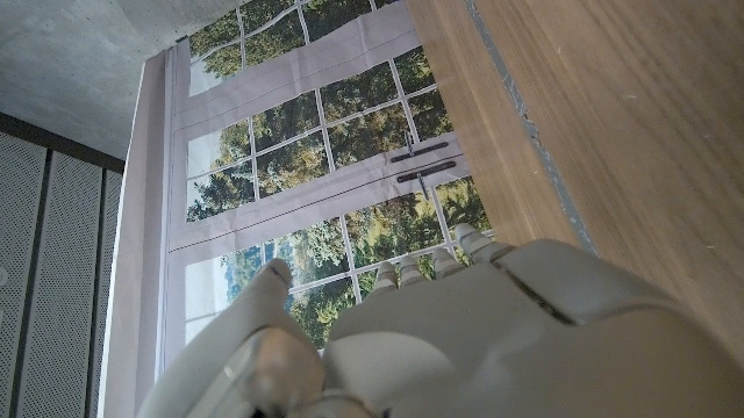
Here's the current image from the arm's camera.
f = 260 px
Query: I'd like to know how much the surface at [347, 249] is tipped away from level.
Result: 89 deg.
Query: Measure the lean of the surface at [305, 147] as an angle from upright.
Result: 0 deg.
